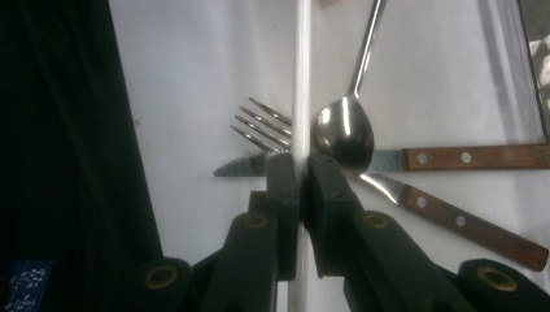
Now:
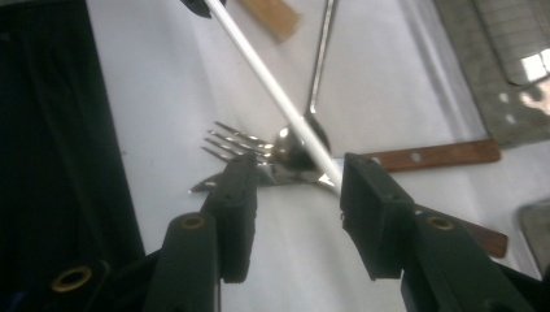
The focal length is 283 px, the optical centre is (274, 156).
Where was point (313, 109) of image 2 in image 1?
[357, 93]
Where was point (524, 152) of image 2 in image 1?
out of view
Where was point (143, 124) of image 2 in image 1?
[161, 90]
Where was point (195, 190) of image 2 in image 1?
[218, 174]
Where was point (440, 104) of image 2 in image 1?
[498, 98]
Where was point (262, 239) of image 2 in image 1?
hidden
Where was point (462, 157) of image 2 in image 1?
[515, 162]
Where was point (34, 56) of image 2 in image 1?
out of view
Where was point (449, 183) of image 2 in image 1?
[493, 187]
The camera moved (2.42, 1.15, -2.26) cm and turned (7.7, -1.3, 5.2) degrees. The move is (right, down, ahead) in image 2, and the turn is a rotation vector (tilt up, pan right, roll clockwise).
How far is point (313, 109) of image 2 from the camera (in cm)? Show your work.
Same point in image 1: (357, 93)
Lens distortion: small
Corrected for the turn = (357, 93) rotated by (-7.7, 1.3, -5.2) degrees = (358, 124)
Disparity in x = 358 - 313 = 45 px
Pixels from centre = 358 - 274 = 84 px
Depth = (focal length * move right - pixels from centre * move ahead) / disparity = (283 * 2.42 - 84 * (-2.26)) / 45 = (684.86 - (-189.84)) / 45 = 874.7 / 45 = 19.4 cm
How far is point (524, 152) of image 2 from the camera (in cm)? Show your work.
Same point in image 1: out of view, so can't triangulate
Depth ≈ 19.9 cm
